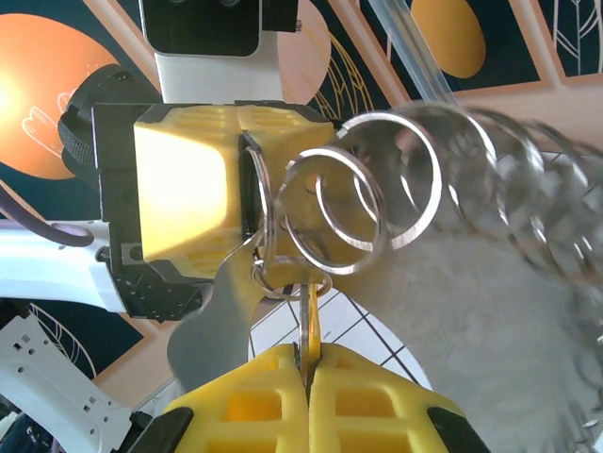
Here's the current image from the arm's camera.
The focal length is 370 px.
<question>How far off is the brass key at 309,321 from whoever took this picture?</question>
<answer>8.5 centimeters</answer>
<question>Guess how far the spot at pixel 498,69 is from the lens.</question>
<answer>60.4 centimeters</answer>
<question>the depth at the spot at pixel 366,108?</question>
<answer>75.8 centimeters</answer>
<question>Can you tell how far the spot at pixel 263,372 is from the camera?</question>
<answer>7.6 centimeters</answer>
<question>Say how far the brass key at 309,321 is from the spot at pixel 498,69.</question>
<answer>67.4 centimeters</answer>
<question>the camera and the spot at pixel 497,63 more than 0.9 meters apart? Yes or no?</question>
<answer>No</answer>
